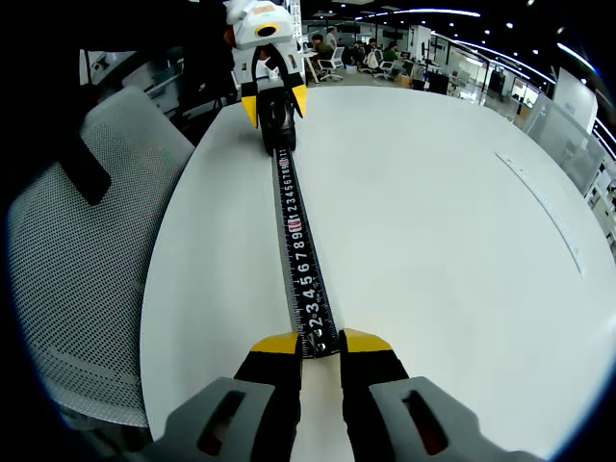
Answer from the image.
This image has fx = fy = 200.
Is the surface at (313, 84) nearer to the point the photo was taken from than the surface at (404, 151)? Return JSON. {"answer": false}
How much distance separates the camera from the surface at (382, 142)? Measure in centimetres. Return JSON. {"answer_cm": 26.7}
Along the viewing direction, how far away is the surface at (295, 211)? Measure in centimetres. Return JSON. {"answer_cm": 17.8}
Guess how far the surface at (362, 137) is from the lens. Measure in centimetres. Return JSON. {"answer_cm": 27.9}
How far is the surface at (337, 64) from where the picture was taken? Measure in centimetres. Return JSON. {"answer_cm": 290.8}
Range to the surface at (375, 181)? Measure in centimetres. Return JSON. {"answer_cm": 21.3}
